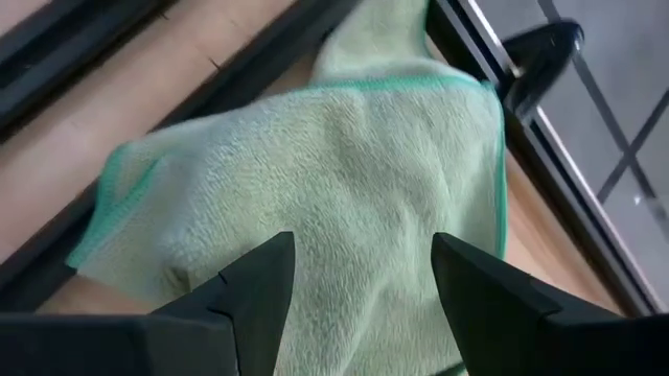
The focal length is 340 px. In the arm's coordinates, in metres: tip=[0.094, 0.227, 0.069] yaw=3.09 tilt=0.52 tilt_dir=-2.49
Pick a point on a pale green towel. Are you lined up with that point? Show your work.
Pale green towel: pixel (314, 189)
Spot straight below the gripper: (330, 236)
Gap right in the image: about -0.006 m
Gap up in the image: about 0.019 m
Image right, in the arm's axes = (cos(yaw), sin(yaw)) = (cos(3.09), sin(3.09)) = (-0.999, 0.052)
Image up, in the arm's axes = (-sin(yaw), cos(yaw)) = (-0.052, -0.999)
Move = gap right * image right + gap up * image up = -0.006 * (-0.999, 0.052) + 0.019 * (-0.052, -0.999) = (0.005, -0.019) m
New position = tip + move = (0.094, 0.227) + (0.005, -0.019) = (0.099, 0.208) m
Distance to move = sqrt(0.005^2 + (-0.019)^2) = 0.01965 m
Lined up (within 0.02 m)? 0.01965 < 0.02, so yes
